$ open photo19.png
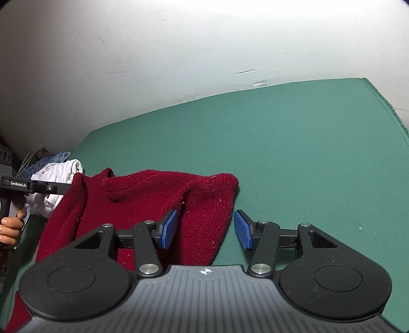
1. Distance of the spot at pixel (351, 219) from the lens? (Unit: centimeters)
11.7
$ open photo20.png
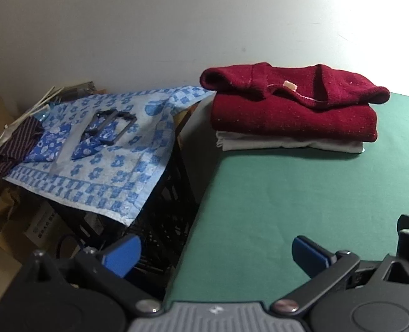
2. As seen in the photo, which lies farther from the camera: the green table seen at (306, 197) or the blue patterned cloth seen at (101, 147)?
blue patterned cloth
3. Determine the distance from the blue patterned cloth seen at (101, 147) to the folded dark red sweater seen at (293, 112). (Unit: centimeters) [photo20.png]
41.2
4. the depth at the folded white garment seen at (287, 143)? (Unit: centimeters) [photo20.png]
37.0
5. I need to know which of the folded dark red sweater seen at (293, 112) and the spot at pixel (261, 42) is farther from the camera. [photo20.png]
spot at pixel (261, 42)
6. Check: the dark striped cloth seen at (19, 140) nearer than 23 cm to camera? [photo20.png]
No.
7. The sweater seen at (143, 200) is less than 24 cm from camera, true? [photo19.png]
Yes.
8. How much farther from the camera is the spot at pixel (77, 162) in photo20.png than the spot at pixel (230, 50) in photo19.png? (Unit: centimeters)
19.7
